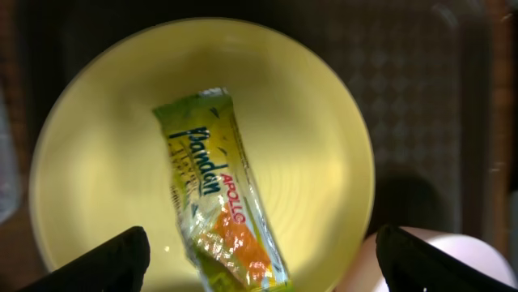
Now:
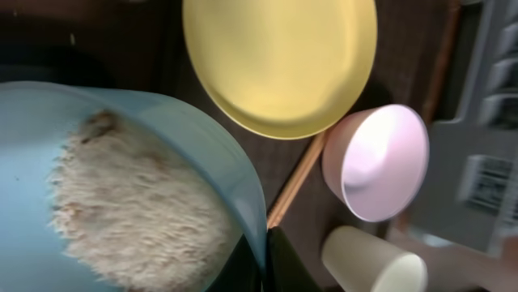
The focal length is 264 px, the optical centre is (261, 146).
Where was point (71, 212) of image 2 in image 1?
out of view
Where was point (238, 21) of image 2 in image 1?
[152, 188]
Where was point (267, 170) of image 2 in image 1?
out of view
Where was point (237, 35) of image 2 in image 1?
[157, 206]
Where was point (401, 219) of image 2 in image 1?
out of view
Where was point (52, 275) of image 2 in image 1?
out of view
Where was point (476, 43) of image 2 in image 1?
out of view
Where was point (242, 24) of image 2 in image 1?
[160, 190]
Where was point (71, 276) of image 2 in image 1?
out of view
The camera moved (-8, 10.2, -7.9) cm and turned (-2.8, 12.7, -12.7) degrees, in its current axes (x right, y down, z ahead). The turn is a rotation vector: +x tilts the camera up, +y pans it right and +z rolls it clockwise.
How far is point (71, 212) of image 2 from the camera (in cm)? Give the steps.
Match in image 1: out of view, so can't triangulate
Depth by eye ~ 11.8 cm
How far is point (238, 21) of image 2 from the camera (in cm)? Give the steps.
Match in image 1: (152, 188)
Lens distortion: small
Without the rotation = (152, 188) rotated by (2.8, -12.7, 12.7) degrees = (70, 144)
Disparity in x = 70 - 238 = -168 px
Pixels from centre = 70 - 261 = -191 px
Depth = (focal length * move right - pixels from centre * move ahead) / disparity = (264 * (-8) - (-191) * (-7.9)) / (-168) = (-2112 - 1508.9) / (-168) = -3620.9 / (-168) = 21.6 cm
